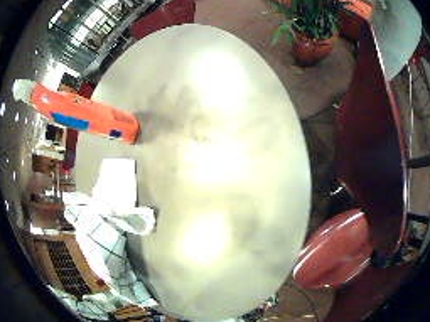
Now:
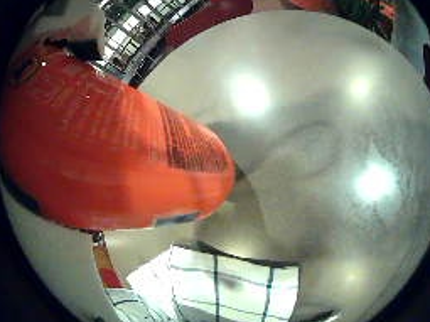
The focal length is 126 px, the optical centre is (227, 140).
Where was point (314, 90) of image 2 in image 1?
[156, 83]
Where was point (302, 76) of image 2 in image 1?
[156, 76]
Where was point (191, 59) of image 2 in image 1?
[129, 62]
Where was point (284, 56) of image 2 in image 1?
[157, 65]
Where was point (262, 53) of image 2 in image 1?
[151, 62]
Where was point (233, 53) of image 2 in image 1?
[143, 61]
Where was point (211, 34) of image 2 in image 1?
[143, 43]
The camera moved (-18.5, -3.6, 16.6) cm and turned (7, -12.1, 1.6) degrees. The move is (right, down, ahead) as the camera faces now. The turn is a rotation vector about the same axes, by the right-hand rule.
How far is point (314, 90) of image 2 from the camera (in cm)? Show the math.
Match in image 1: (156, 83)
Lens distortion: too large to triangulate
Depth: about 10.4 cm
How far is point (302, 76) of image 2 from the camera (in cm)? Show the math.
Match in image 1: (156, 76)
Lens distortion: too large to triangulate
Depth: about 11.4 cm
